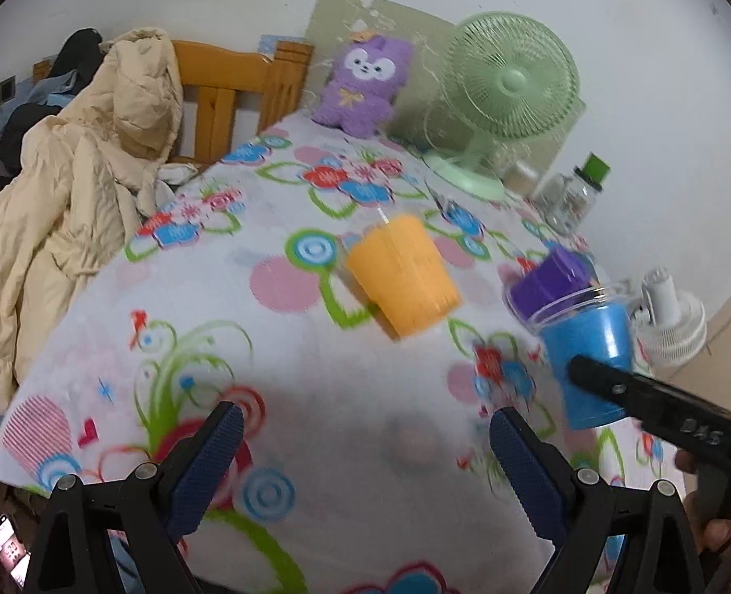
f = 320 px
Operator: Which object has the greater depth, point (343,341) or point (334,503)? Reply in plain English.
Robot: Point (343,341) sits farther back.
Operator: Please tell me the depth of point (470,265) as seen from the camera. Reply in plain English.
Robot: 0.345 m, roughly.
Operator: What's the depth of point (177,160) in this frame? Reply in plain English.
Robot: I'd say 0.642 m.
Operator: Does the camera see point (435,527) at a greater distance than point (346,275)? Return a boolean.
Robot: false
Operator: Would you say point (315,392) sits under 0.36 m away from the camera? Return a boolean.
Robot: true
